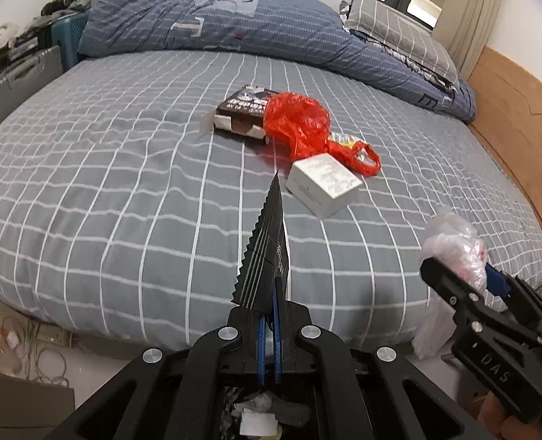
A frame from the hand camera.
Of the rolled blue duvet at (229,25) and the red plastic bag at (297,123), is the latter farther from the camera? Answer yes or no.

no

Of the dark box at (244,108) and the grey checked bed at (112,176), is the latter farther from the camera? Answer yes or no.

no

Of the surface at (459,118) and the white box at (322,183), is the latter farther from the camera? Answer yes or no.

no

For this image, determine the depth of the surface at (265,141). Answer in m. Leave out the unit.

0.348

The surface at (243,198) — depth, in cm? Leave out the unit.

28.6

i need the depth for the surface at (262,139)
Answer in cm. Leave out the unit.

34.5

